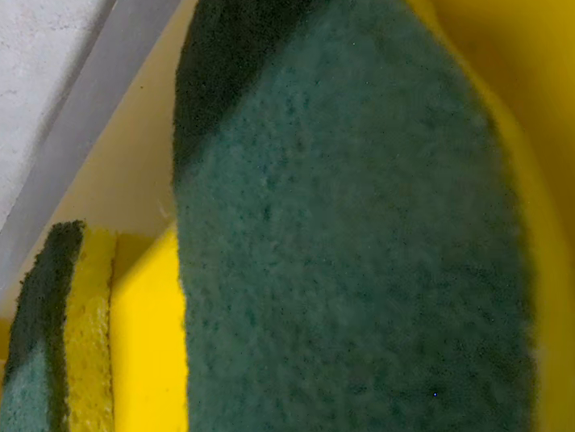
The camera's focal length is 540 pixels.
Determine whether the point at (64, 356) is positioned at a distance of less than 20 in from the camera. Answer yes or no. Yes.
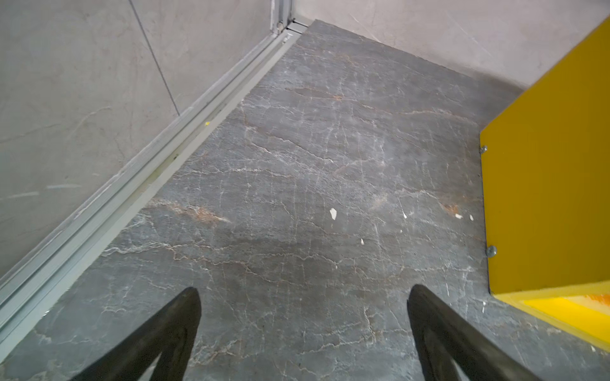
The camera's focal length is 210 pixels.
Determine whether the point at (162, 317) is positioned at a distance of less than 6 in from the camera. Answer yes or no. Yes.
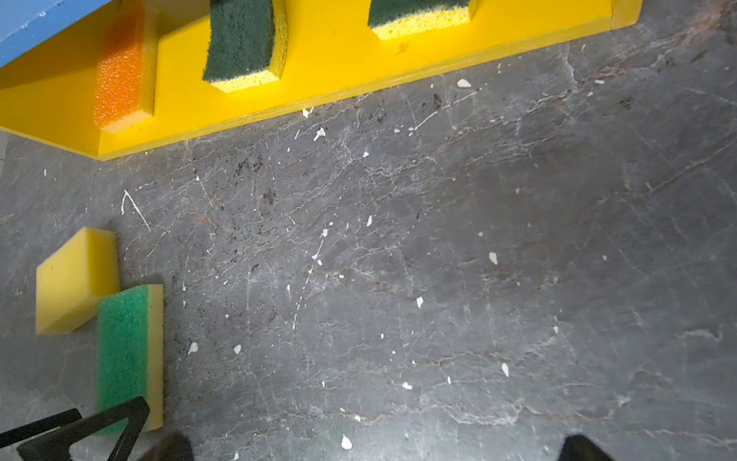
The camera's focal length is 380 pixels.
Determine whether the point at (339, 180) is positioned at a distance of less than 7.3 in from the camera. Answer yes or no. No.
